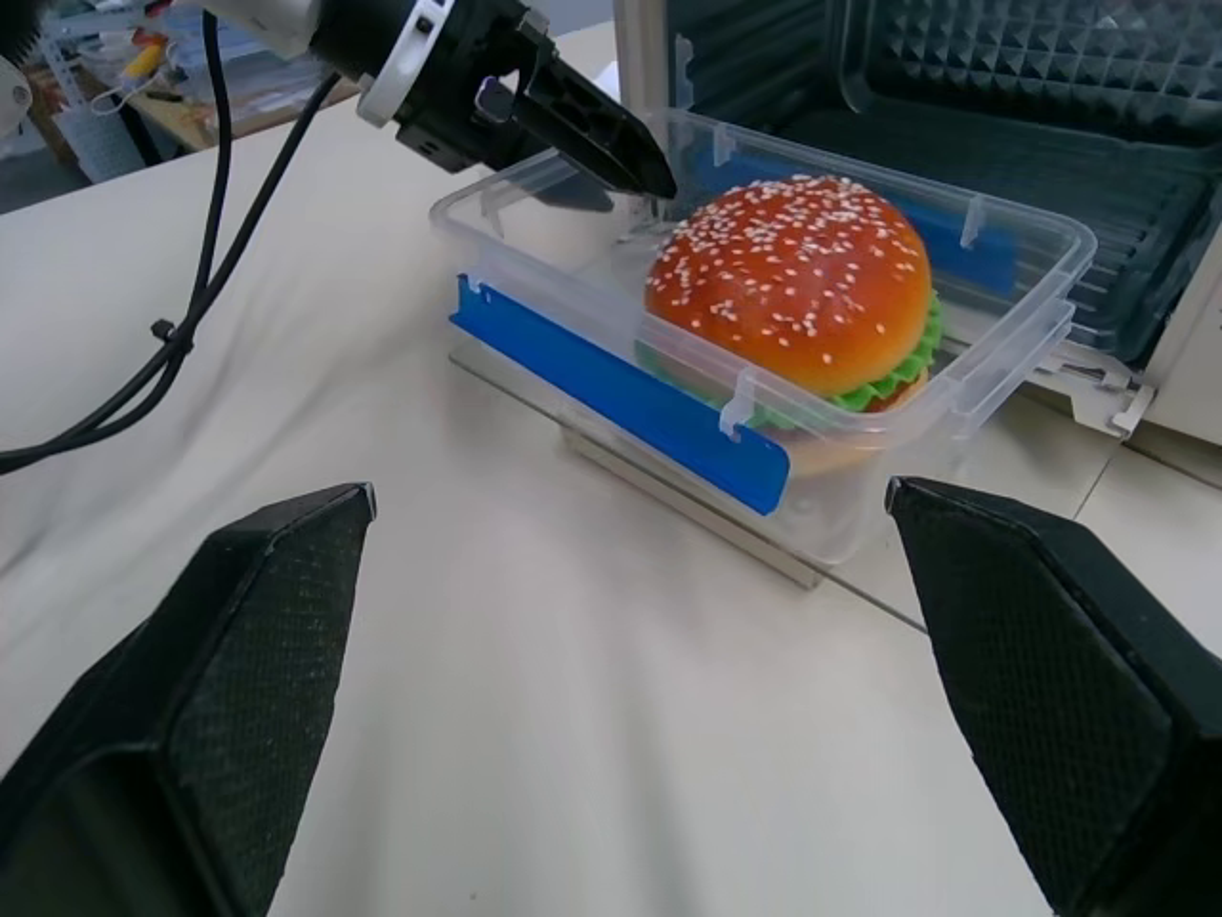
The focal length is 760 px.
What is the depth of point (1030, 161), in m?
0.392
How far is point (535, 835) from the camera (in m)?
0.208
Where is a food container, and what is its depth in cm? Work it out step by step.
Location: (575, 333)
Edge pixels: (462, 257), (998, 406)
Apparent span = √((998 − 462)² + (406 − 257)²) = 556 px
Real span ≈ 18.5 cm
Distance = focal length × real span ÷ apparent span = 760 × 18.5 ÷ 556 = 25.3 cm
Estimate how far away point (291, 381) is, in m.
0.382
